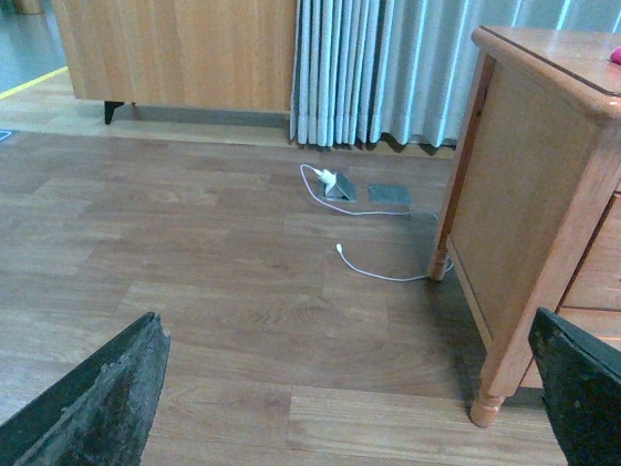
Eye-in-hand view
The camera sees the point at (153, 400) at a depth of 9.4 cm.
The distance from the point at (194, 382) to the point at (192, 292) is 24.0 cm.
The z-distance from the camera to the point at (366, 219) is 121.7 cm.
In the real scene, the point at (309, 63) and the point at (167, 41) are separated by 52.5 cm, point to point.
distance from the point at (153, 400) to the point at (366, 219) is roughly 114.2 cm
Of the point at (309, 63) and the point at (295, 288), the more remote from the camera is the point at (309, 63).
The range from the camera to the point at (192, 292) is 93.0 cm.
